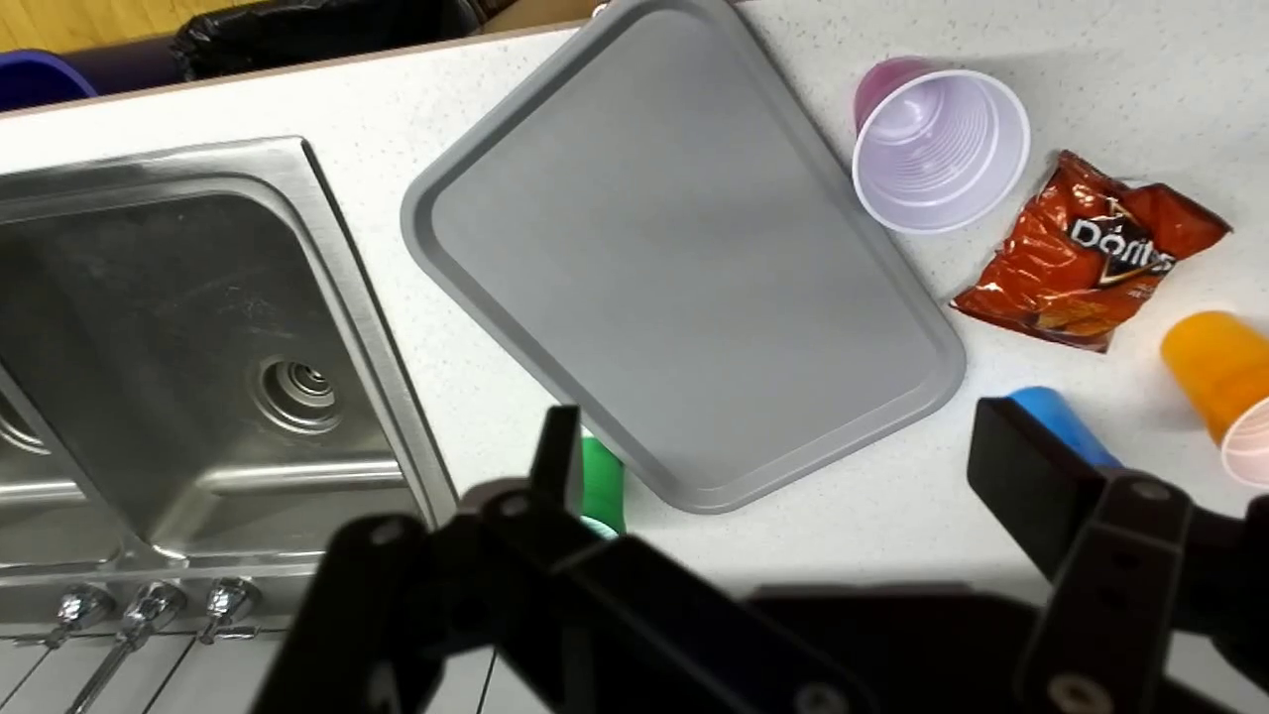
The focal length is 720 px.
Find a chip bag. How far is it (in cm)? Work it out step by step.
Pixel: (1103, 234)
Edges: (1038, 337), (1151, 184)
Size in pixels = √((1151 - 1038)² + (337 - 184)²) = 190 px
Physical size ≈ 12.7 cm
Distance from the camera = focal length · physical size / size in pixels = 720 · 12.7 / 190 = 48.1 cm
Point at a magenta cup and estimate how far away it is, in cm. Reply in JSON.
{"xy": [940, 117], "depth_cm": 49.1}
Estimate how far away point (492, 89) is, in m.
0.512
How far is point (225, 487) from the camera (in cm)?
91.4
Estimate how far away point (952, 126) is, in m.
0.473
